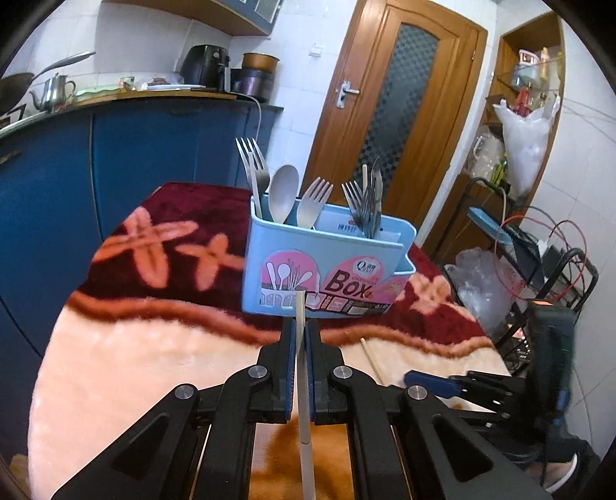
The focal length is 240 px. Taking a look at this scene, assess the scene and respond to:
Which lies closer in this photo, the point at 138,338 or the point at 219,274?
the point at 138,338

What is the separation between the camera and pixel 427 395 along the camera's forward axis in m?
0.064

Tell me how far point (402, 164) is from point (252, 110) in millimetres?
935

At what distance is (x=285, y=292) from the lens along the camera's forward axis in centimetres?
22.8

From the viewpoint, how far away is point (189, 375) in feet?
0.537

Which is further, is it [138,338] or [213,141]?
[213,141]

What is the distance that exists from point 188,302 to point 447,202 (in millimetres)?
1444

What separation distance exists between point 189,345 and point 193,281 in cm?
8.4

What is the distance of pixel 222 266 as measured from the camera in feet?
0.916

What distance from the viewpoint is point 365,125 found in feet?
3.946

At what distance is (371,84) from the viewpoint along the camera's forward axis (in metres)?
1.046

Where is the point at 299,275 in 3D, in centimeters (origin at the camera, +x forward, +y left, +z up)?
(21.6, 0.3, -1.1)

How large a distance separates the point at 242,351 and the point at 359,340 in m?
0.121

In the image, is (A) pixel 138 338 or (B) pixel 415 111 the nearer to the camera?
(A) pixel 138 338

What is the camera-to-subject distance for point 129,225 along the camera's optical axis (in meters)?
0.284

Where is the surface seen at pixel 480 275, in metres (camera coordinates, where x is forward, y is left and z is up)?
(0.458, -0.428, -0.028)

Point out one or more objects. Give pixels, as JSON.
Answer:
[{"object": "pale chopstick", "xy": [301, 385]}]

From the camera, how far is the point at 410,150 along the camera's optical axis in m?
1.236
